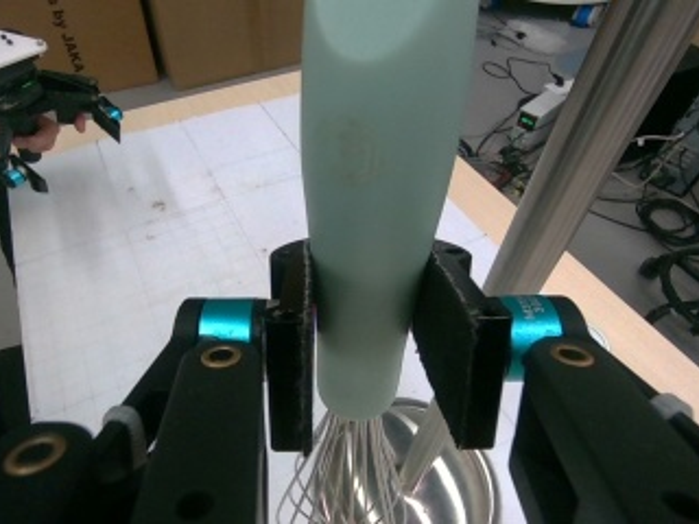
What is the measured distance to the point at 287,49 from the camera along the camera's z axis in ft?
6.861

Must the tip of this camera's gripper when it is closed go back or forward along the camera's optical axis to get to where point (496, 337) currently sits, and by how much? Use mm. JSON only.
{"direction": "back", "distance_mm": 38}

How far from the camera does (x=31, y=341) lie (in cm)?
43.9

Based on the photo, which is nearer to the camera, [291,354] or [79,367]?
[291,354]

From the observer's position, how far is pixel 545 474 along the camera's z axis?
6.9cm

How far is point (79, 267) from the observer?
0.504m

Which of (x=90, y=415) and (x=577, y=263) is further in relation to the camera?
(x=577, y=263)

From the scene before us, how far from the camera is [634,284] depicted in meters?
1.468

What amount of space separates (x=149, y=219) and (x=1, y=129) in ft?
0.585

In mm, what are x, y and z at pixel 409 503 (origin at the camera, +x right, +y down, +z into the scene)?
(45, 183, 362)

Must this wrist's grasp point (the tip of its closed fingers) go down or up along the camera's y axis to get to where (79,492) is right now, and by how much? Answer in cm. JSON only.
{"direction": "down", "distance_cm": 1.8}

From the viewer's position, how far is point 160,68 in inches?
80.17

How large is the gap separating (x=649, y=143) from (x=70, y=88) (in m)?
1.827

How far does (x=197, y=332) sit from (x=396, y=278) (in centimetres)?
3.7

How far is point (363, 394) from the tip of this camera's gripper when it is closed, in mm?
33

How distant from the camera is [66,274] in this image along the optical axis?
0.497 m

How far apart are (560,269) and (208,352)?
1.854ft

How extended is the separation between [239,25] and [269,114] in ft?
4.697

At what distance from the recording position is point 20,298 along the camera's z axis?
18.57 inches

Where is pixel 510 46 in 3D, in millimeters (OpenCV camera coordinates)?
(816, -1101, 2475)

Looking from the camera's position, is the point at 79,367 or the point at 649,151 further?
the point at 649,151

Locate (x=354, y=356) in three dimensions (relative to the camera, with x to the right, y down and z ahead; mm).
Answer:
(1, 22, 110)

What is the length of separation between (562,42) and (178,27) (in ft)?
6.206

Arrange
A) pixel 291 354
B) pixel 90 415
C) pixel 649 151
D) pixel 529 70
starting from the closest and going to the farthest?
1. pixel 291 354
2. pixel 90 415
3. pixel 649 151
4. pixel 529 70

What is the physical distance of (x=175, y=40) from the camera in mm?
1809

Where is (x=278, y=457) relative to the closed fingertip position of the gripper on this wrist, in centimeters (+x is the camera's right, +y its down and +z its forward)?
(-5.9, 15.4, 27.3)

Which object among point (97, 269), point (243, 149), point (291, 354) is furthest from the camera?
point (243, 149)
